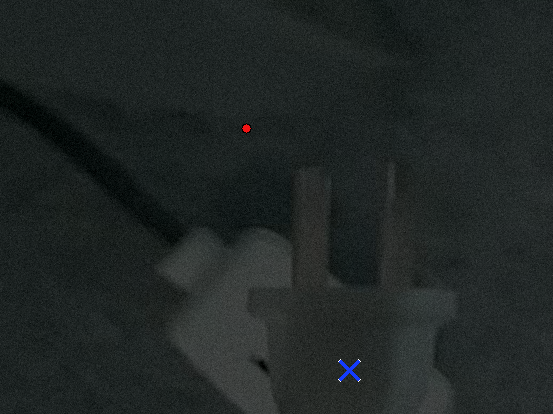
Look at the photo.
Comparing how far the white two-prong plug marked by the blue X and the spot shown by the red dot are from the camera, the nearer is the white two-prong plug marked by the blue X.
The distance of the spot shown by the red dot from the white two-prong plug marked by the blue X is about 8.0 cm.
